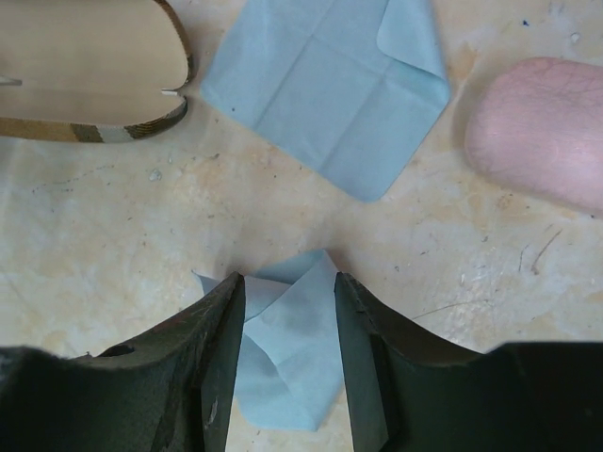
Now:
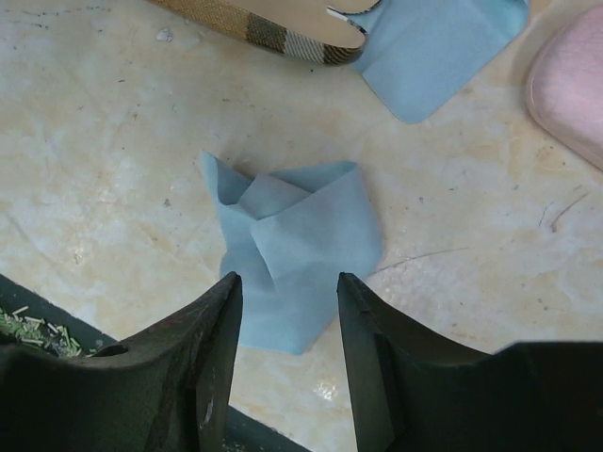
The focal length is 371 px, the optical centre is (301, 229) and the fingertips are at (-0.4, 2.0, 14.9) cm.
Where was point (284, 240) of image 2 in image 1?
[276, 331]
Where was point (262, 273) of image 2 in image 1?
[265, 362]
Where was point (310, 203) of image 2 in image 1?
[291, 294]
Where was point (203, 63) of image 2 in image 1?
[188, 190]
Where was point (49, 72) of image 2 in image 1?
[78, 223]
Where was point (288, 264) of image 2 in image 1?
[286, 350]
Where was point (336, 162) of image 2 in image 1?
[311, 250]
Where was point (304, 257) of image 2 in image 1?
[298, 342]
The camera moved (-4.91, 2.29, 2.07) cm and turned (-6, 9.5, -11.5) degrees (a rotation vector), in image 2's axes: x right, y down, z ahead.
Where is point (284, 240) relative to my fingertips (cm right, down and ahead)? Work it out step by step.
In image 1: (276, 331)
Lens distortion: small
With the camera's turn undone = (276, 331) rotated by (6, -9.5, 11.5) degrees = (198, 280)
Parallax in x = 198 - 284 = -86 px
Pixels from centre = 198 - 301 = -103 px
Depth = (focal length * move right - pixels from centre * move ahead) / parallax = (371 * (-4.91) - (-103) * 2.07) / (-86) = (-1821.61 - (-213.21)) / (-86) = -1608.4 / (-86) = 18.7 cm
Right of the camera = (x - centre x) * depth / focal length = (284 - 301) * 18.7 / 371 = -0.9 cm
Down from the camera = (y - centre y) * depth / focal length = (240 - 229) * 18.7 / 371 = 0.6 cm
From the fingertips = (right, down, depth) - fingertips = (-0.9, 0.6, 18.7) - (-0.4, 2.0, 14.9) = (-0.5, -1.4, 3.8) cm
Between the fingers? no
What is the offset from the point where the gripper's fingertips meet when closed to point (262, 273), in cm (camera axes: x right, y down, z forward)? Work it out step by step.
In image 1: (265, 362)
Lens distortion: small
With the camera's turn undone = (265, 362) rotated by (6, -9.5, 11.5) degrees = (181, 308)
Parallax in x = 181 - 262 = -81 px
Pixels from centre = 181 - 301 = -120 px
Depth = (focal length * move right - pixels from centre * move ahead) / parallax = (371 * (-4.91) - (-120) * 2.07) / (-81) = (-1821.61 - (-248.4)) / (-81) = -1573.21 / (-81) = 19.4 cm
Right of the camera = (x - centre x) * depth / focal length = (262 - 301) * 19.4 / 371 = -2.0 cm
Down from the camera = (y - centre y) * depth / focal length = (273 - 229) * 19.4 / 371 = 2.3 cm
From the fingertips = (right, down, depth) - fingertips = (-2.0, 2.3, 19.4) - (-0.4, 2.0, 14.9) = (-1.6, 0.3, 4.5) cm
Between the fingers? no
